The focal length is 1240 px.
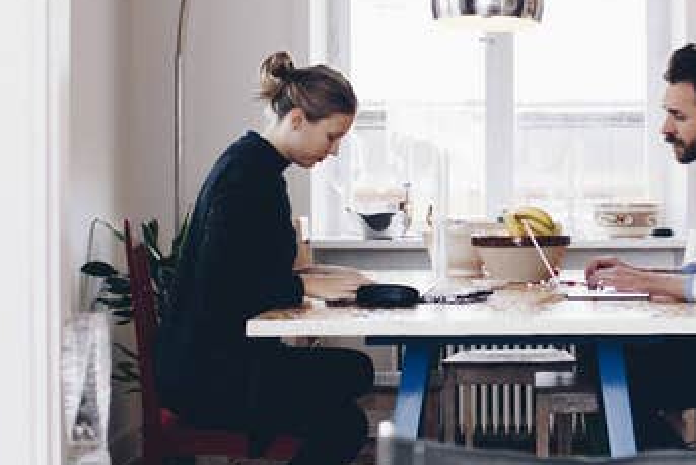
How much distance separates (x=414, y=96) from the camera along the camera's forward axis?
5046 mm

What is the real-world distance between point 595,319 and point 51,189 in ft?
3.42

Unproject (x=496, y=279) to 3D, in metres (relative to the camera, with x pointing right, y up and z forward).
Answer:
(0.37, -0.12, 3.12)

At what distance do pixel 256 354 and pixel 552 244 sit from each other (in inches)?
31.0

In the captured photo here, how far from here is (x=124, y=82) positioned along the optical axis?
15.6ft

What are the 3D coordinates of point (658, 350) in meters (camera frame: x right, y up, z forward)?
(0.79, -0.30, 3.11)

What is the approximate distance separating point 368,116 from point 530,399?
1.31 meters

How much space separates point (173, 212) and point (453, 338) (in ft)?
8.46

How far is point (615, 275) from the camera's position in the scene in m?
2.82

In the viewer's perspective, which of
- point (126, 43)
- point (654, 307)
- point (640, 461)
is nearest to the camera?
point (640, 461)

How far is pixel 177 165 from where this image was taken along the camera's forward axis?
477 centimetres

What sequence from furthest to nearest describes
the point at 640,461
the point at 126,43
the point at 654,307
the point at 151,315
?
the point at 126,43 > the point at 151,315 > the point at 654,307 > the point at 640,461

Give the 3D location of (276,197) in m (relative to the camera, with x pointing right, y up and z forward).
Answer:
(-0.16, 0.08, 2.90)

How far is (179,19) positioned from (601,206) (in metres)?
1.76

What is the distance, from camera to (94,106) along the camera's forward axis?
433 centimetres

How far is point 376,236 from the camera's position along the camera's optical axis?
15.7 ft

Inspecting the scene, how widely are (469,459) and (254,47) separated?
3.82 m

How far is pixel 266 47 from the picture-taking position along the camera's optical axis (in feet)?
15.9

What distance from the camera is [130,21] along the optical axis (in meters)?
4.83

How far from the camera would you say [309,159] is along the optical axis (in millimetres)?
3026

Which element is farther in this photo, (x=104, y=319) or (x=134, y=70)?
(x=134, y=70)

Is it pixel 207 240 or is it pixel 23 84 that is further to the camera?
pixel 207 240
